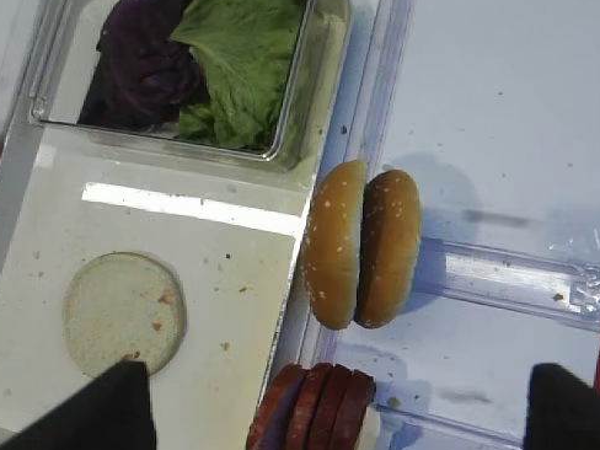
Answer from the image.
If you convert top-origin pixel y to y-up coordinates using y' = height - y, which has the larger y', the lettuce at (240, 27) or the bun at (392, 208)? the lettuce
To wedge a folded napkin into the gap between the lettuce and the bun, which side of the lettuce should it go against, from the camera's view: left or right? right
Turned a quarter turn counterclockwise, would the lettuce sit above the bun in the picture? no
